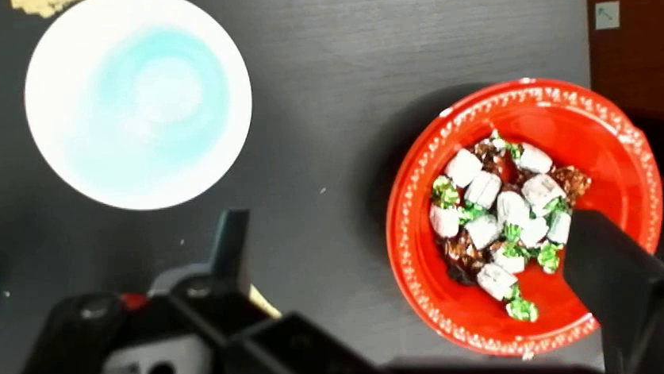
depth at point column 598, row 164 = 385 millimetres.
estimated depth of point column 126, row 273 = 382 millimetres.
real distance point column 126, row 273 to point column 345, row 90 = 189 millimetres.
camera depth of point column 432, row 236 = 393 millimetres.
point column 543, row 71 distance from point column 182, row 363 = 354 millimetres.
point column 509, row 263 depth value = 396 millimetres.
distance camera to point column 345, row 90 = 382 millimetres.
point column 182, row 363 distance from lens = 115 millimetres.
